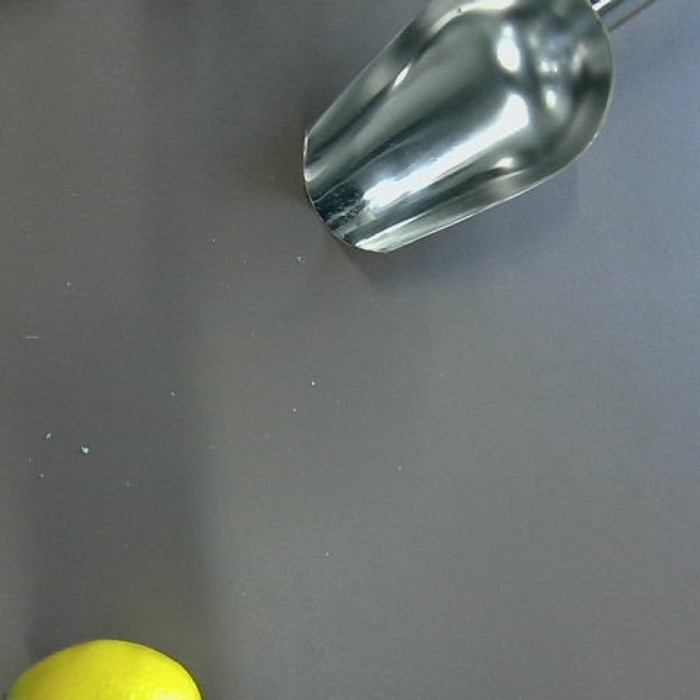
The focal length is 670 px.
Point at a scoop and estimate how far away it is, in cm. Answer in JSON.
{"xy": [458, 123], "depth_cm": 31.5}
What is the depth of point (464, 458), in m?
0.344
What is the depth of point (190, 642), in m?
0.341
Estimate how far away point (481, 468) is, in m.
0.345
